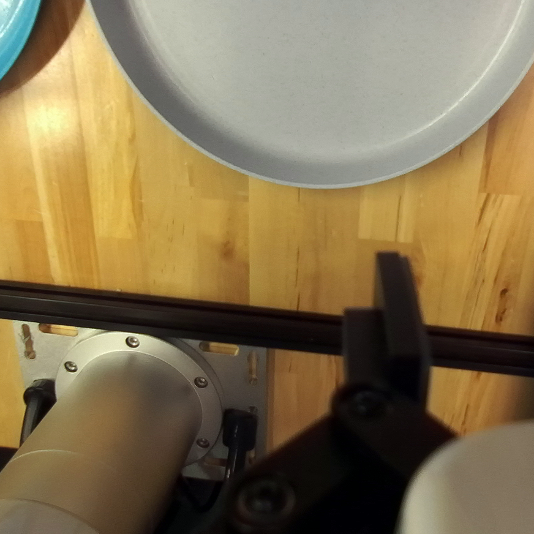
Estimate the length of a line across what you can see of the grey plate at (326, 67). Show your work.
Actual size ~ 21.5 cm
Opposite edges: (126, 74), (523, 74)
Apparent size = 523 - 126 = 397 px
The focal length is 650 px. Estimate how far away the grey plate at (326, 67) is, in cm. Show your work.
Distance from the camera = focal length * actual size / apparent size = 650 * 21.5 / 397 = 35.2 cm
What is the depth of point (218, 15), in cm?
36.1
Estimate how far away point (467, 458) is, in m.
0.075
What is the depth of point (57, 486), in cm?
34.1
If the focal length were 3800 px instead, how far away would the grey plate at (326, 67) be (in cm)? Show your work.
Distance from the camera = focal length * actual size / apparent size = 3800 * 21.5 / 397 = 205.8 cm
